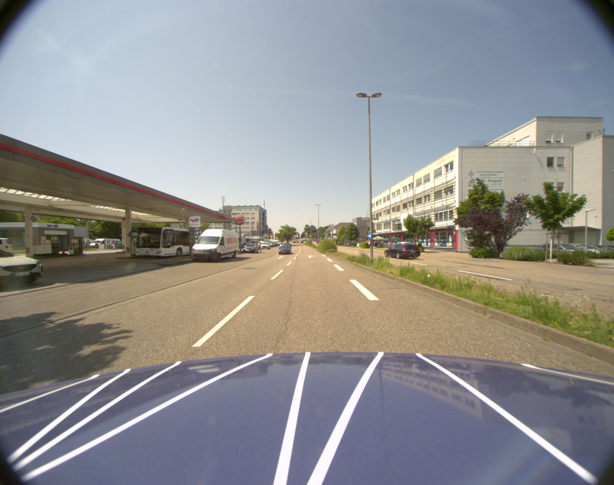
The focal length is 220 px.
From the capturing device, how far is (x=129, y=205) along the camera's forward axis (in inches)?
768

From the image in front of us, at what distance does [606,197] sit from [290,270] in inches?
1596

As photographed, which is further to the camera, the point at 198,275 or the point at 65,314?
the point at 198,275

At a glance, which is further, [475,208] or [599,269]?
[475,208]

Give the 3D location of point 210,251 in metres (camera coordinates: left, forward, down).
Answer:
(7.55, 16.67, 0.53)

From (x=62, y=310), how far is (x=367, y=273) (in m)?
10.8

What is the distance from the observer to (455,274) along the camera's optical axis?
11268 mm

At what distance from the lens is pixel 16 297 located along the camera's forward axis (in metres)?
6.82

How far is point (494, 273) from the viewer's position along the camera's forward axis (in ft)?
37.9

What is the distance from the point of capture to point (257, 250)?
112 ft

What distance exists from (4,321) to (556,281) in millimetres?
18001

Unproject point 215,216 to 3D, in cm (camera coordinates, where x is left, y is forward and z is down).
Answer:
(1256, 2920, -383)

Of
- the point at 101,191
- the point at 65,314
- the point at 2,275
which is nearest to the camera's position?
the point at 65,314

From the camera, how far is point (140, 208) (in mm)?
20983

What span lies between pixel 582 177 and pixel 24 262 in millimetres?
51131

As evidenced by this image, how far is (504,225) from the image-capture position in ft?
57.5

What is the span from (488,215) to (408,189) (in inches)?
1107

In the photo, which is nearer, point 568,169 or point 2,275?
point 2,275

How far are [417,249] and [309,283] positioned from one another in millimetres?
13958

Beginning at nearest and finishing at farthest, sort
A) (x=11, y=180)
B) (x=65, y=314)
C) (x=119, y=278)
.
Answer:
(x=65, y=314) < (x=119, y=278) < (x=11, y=180)

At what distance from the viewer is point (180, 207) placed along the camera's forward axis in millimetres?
20810

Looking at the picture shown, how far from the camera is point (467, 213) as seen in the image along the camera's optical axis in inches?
769

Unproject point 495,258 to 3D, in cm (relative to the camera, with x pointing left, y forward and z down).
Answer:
(-1531, 1758, 115)
